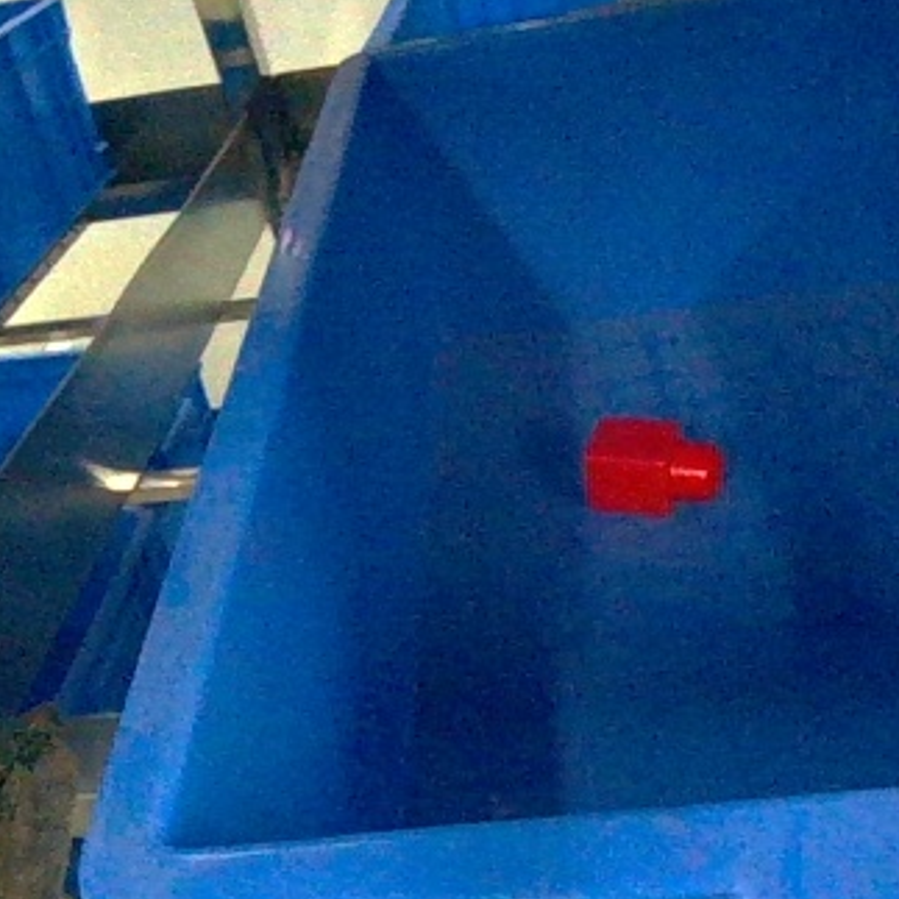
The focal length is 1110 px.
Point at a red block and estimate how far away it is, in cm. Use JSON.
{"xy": [649, 468], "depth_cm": 49.7}
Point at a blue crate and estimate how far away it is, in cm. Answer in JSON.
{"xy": [443, 878], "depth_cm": 18.3}
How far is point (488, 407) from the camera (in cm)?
59.5
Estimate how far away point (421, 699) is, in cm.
45.4
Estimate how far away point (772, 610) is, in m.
0.458
